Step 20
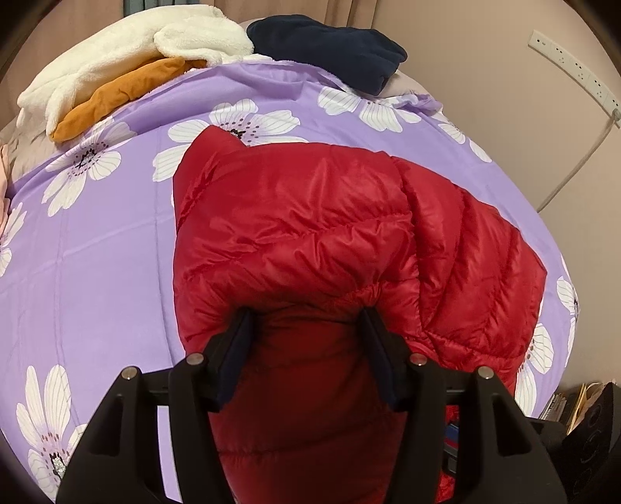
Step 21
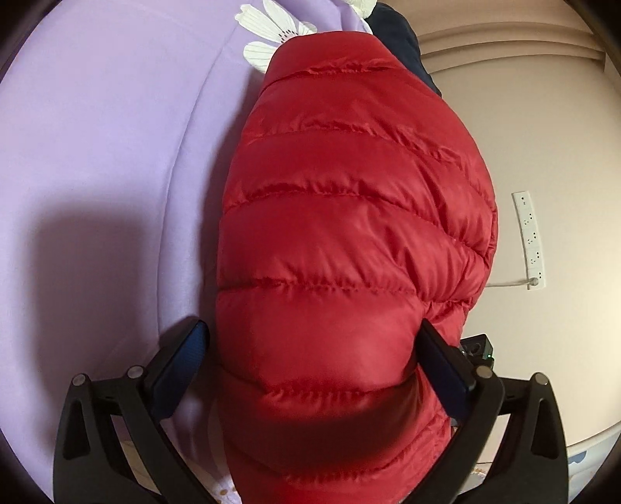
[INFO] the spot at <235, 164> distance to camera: 104 mm
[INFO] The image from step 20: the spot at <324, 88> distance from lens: 373 mm
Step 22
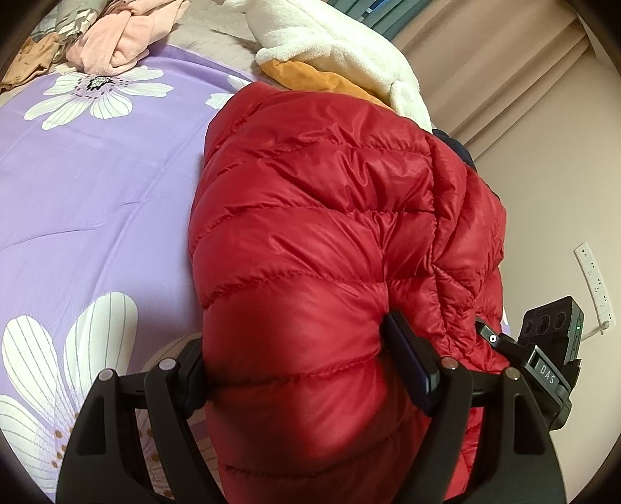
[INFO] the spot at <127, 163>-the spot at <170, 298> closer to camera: the spot at <170, 298>
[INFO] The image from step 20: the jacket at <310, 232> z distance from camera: 106 mm
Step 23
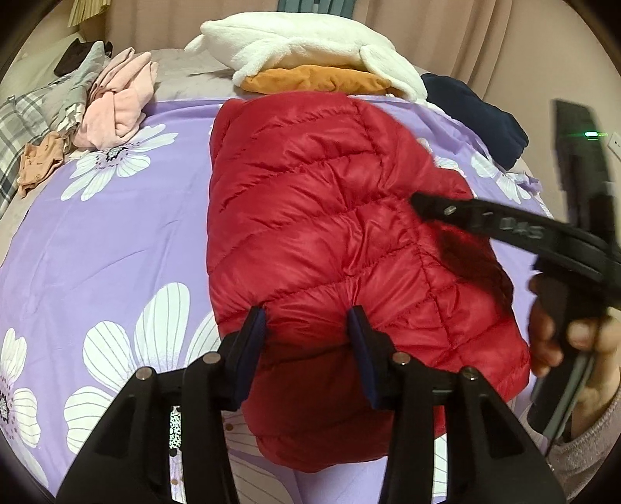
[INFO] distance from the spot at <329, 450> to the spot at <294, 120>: 187 mm
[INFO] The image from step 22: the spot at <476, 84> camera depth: 801 mm
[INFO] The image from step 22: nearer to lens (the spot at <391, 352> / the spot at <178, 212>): the spot at <391, 352>
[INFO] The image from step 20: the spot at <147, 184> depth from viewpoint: 251 mm
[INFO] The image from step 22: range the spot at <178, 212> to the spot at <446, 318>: 214 mm
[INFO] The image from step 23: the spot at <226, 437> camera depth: 127 mm
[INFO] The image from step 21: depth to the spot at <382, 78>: 94 mm
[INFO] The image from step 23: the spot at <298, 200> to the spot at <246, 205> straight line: 29 mm
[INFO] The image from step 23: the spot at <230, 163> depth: 144 mm
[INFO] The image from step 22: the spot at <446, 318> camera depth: 111 mm
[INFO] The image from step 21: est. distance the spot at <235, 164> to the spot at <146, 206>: 49 mm
